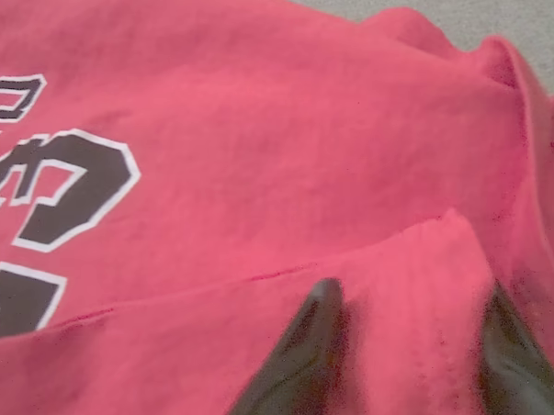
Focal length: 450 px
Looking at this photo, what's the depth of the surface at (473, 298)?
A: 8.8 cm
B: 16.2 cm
A
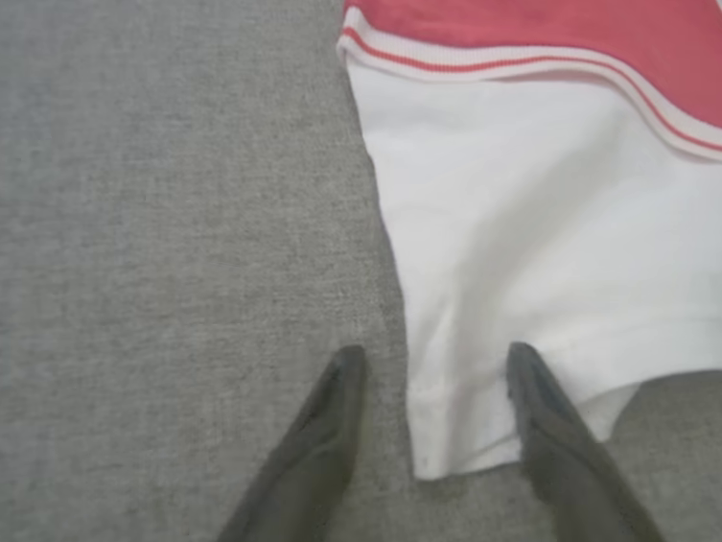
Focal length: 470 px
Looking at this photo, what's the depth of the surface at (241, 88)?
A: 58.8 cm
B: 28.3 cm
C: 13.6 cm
C
